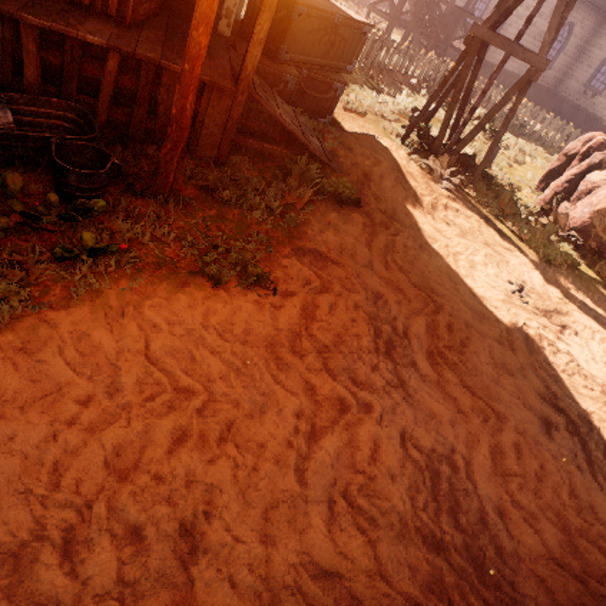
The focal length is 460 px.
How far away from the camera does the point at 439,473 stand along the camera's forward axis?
136 inches

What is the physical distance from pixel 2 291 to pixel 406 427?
3024 mm

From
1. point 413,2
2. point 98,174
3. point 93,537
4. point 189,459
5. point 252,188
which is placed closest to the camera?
point 93,537

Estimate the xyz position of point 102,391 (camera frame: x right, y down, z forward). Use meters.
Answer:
(-1.23, 0.53, 2.90)

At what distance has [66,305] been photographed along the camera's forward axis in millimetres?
3222

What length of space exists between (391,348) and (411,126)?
5991 millimetres

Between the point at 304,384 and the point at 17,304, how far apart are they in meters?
2.03

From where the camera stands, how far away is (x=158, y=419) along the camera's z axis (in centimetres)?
290

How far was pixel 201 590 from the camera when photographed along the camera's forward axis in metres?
2.38

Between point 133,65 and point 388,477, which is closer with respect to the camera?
point 388,477

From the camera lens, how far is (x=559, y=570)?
3.24 m

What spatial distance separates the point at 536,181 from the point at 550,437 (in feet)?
28.3

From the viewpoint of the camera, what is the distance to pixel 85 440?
266 centimetres

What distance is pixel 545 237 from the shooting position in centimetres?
757

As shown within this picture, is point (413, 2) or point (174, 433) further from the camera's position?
point (413, 2)

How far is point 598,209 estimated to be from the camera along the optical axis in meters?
7.96

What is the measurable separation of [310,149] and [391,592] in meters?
4.83

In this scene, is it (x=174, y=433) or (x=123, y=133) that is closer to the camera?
(x=174, y=433)

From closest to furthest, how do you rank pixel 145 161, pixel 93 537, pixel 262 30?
pixel 93 537, pixel 262 30, pixel 145 161

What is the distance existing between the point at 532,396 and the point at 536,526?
142 cm

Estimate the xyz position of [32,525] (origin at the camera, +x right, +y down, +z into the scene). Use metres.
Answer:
(-1.28, 1.04, 2.30)

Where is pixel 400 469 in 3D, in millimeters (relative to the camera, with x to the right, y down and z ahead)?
(692, 1160, 3335)

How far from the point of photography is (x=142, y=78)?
457cm
